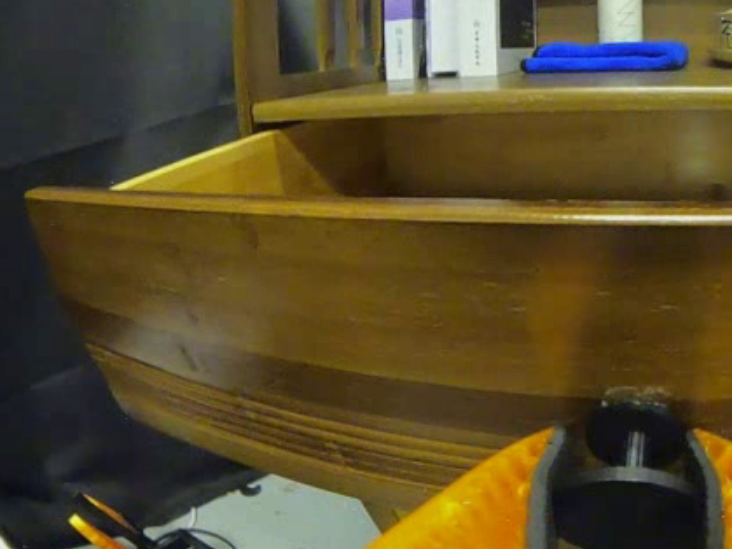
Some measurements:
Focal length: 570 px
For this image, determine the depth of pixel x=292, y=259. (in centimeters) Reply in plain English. 17.1 centimetres, roughly.
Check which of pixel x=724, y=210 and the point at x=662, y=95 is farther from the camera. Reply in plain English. That would be the point at x=662, y=95.
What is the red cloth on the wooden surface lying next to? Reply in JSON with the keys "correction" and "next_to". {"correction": "the cloth is blue, not red", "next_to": "upright white books or boxes"}
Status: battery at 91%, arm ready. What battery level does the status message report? 91%
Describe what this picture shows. A gripper with orange parts is at the front of an open wooden drawer, with a few items on the wooden surface above it.
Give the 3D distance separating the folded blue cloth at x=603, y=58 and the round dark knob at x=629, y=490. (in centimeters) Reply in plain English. Looks like 43.9 centimetres.
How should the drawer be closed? Push its front in gently.
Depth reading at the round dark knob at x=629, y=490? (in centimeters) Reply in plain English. Approximately 11.0 centimetres.
